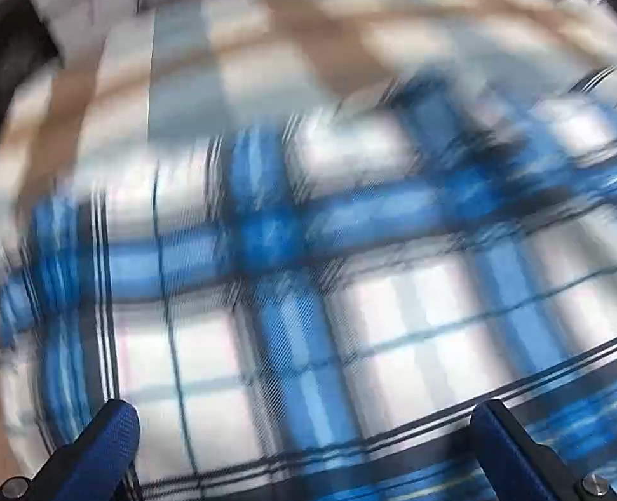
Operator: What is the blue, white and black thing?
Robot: A plaid cloth
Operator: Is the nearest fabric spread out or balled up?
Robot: It is spread out, with some unevenness along its far edge.
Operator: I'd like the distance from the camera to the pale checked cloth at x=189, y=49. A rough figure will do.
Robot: 32 centimeters
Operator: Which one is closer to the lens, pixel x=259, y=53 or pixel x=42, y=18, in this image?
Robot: pixel x=259, y=53
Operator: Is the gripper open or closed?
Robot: Open
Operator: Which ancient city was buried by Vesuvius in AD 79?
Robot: Pompeii
